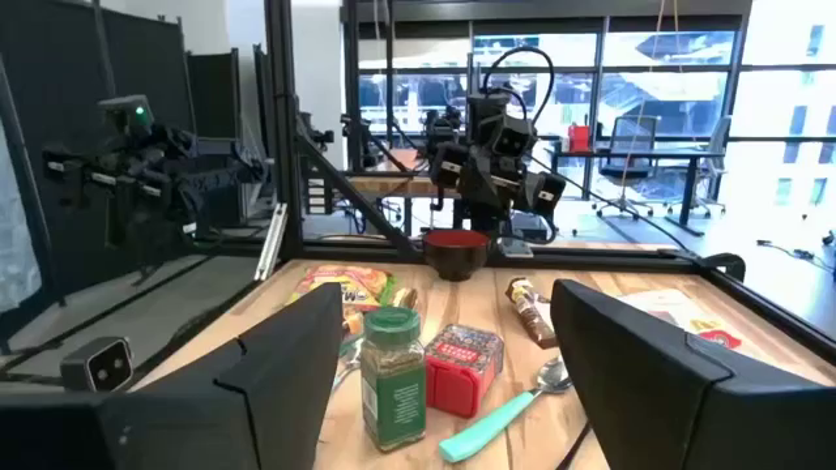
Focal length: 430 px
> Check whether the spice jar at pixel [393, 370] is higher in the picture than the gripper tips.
no
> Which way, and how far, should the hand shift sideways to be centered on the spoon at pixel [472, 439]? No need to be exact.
right 33mm
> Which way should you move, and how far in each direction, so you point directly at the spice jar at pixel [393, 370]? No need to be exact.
left 28mm, down 152mm
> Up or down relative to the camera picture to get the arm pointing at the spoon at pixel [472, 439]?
down
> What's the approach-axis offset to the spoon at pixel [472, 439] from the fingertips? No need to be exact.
162mm
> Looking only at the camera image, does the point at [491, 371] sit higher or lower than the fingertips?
lower
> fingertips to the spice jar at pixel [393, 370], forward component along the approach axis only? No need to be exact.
167mm
